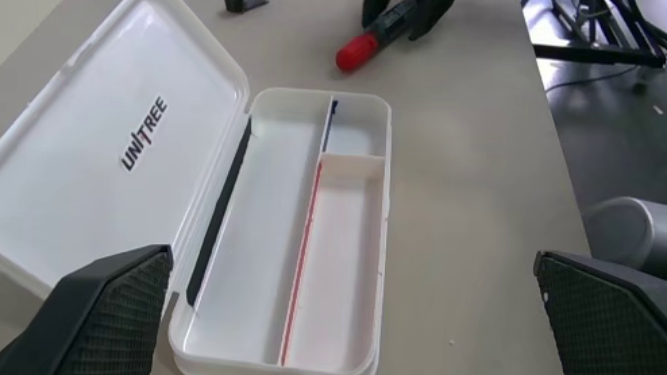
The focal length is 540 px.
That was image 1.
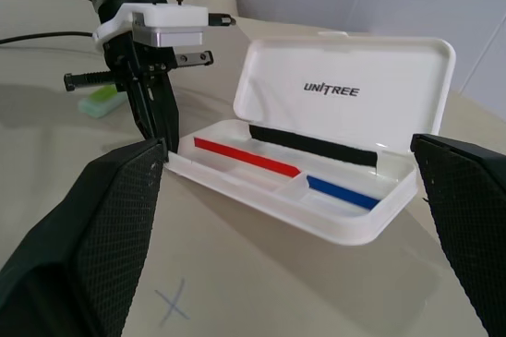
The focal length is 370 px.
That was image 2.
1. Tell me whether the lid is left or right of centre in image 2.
Right.
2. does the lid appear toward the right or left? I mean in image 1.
Left.
